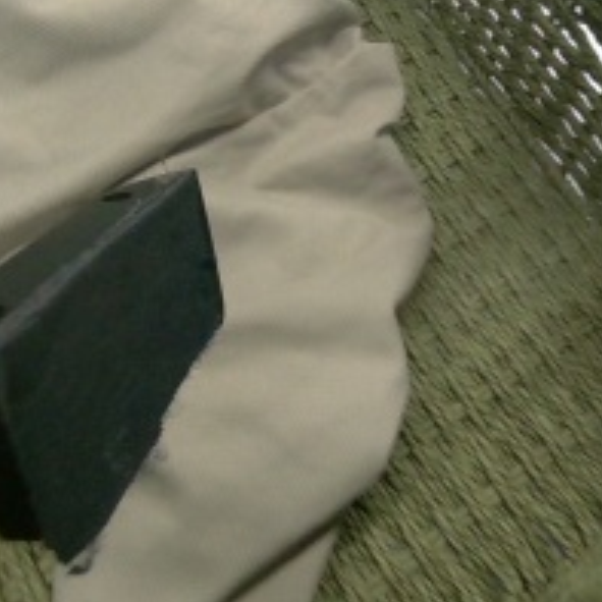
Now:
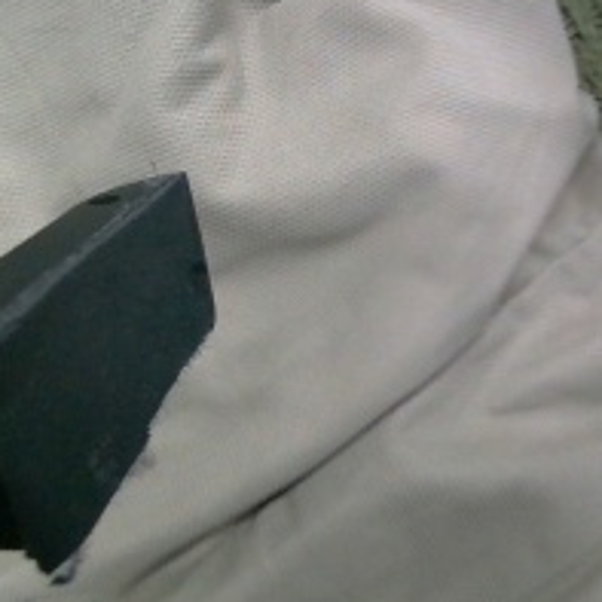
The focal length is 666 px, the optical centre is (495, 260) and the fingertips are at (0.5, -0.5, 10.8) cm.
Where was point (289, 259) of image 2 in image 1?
[89, 60]
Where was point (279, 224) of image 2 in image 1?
[80, 32]
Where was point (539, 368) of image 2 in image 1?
[292, 157]
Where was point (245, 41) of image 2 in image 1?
out of view
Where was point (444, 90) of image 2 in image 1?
out of view
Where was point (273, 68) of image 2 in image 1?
out of view
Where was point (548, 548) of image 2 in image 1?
[305, 270]
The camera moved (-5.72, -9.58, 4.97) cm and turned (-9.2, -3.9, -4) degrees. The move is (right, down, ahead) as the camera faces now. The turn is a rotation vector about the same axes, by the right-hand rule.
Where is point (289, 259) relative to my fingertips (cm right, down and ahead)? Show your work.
Match in image 1: (89, 60)
Lens distortion: small
Without the rotation = (89, 60) rotated by (9.2, 3.9, 4) degrees = (143, -81)
Disparity in y = -81 - 259 = -340 px
Pixels from centre = -81 - 260 = -341 px
Depth = (focal length · move down - pixels from centre · move ahead) / disparity = (666 · (-9.58) - (-341) · 4.97) / (-340) = (-6380.28 - (-1694.77)) / (-340) = -4685.51 / (-340) = 13.8 cm
Right of the camera = (x - centre x) · depth / focal length = (289 - 495) · 13.8 / 666 = -4.3 cm
Down from the camera = (y - centre y) · depth / focal length = (259 - 260) · 13.8 / 666 = 0.0 cm
Offset = (right, down, depth) - fingertips = (-4.3, 0.0, 13.8) - (0.5, -0.5, 10.8) = (-4.8, 0.5, 3.0) cm
If I closed now, would that point be between the fingertips? no
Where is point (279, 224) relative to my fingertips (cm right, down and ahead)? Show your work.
Match in image 1: (80, 32)
Lens distortion: small
Without the rotation = (80, 32) rotated by (9.2, 3.9, 4) degrees = (134, -112)
Disparity in y = -112 - 224 = -336 px
Pixels from centre = -112 - 260 = -372 px
Depth = (focal length · move down - pixels from centre · move ahead) / disparity = (666 · (-9.58) - (-372) · 4.97) / (-336) = (-6380.28 - (-1848.84)) / (-336) = -4531.44 / (-336) = 13.5 cm
Right of the camera = (x - centre x) · depth / focal length = (279 - 495) · 13.5 / 666 = -4.4 cm
Down from the camera = (y - centre y) · depth / focal length = (224 - 260) · 13.5 / 666 = -0.7 cm
Offset = (right, down, depth) - fingertips = (-4.4, -0.7, 13.5) - (0.5, -0.5, 10.8) = (-4.9, -0.2, 2.7) cm
If I closed now, would that point be between the fingertips? no
